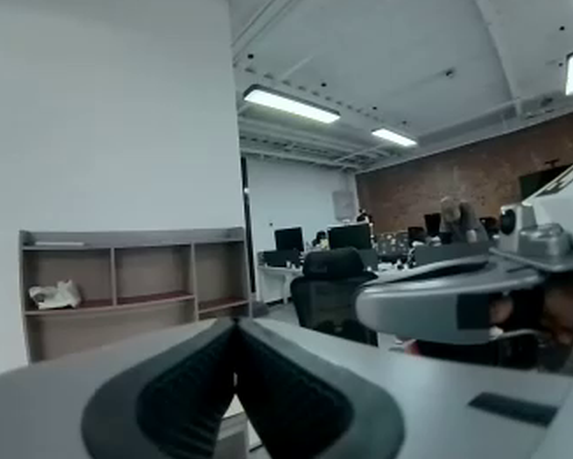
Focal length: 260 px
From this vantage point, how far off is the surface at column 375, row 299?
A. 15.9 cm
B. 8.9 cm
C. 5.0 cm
A

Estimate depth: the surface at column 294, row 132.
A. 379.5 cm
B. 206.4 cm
A

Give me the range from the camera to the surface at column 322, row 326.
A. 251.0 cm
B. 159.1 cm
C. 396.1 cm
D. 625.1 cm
B

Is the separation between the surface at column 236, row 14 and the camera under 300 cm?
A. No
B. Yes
B

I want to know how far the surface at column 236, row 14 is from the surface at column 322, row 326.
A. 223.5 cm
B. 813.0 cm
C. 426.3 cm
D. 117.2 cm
A

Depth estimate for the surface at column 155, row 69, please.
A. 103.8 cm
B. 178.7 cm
A

